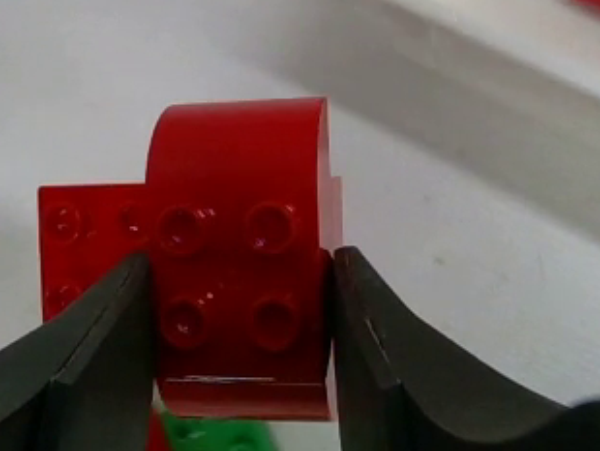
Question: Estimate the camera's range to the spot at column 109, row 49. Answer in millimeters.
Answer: ~290 millimetres

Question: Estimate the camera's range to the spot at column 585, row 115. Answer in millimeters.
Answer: ~197 millimetres

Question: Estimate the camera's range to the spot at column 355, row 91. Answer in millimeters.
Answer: ~262 millimetres

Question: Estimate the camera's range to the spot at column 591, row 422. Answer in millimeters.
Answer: ~36 millimetres

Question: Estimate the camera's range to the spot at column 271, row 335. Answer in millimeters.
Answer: ~131 millimetres

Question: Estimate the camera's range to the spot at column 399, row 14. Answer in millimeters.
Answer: ~174 millimetres

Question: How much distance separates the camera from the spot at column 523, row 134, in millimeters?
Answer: ~246 millimetres

